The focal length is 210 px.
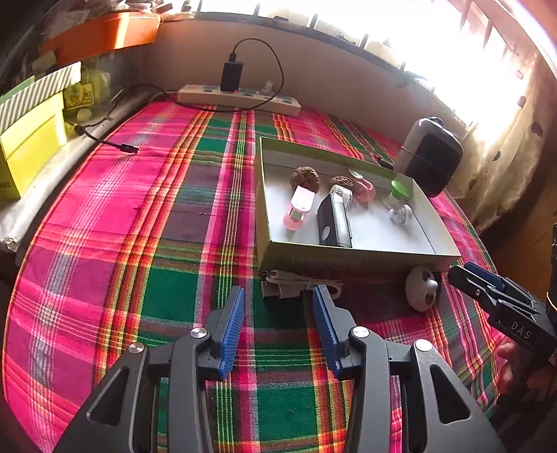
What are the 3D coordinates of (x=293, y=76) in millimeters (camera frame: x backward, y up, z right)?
(-423, 398, 38)

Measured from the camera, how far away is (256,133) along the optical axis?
299mm

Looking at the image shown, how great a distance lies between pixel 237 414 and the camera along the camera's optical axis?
9.2cm

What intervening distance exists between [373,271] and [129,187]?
24.7cm

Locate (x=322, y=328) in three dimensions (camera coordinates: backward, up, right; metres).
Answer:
(-0.092, -0.043, 0.020)

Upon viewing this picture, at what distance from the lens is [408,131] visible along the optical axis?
1.768 ft

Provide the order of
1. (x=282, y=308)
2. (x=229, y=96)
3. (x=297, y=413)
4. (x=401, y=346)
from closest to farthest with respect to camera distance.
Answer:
(x=401, y=346) < (x=297, y=413) < (x=282, y=308) < (x=229, y=96)

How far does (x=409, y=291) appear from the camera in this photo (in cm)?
17.1

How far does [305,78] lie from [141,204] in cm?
49.2

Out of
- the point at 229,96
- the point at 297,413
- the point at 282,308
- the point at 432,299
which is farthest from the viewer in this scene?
the point at 229,96

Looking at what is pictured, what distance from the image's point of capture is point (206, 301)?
0.438 feet

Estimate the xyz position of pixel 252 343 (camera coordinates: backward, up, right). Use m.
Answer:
(-0.124, -0.068, -0.016)

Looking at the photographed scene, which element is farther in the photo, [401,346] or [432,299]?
[432,299]

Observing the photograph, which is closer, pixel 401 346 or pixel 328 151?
pixel 401 346

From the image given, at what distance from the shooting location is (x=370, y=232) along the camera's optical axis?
0.726 feet

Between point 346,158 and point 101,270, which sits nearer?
point 101,270

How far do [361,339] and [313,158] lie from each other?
22.0 centimetres

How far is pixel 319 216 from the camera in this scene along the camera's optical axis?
204 mm

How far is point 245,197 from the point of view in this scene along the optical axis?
20.3 centimetres

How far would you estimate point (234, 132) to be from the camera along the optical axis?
28.9 cm

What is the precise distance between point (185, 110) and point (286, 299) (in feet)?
1.21

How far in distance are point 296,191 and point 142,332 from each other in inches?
6.58

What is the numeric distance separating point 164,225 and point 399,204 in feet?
0.91
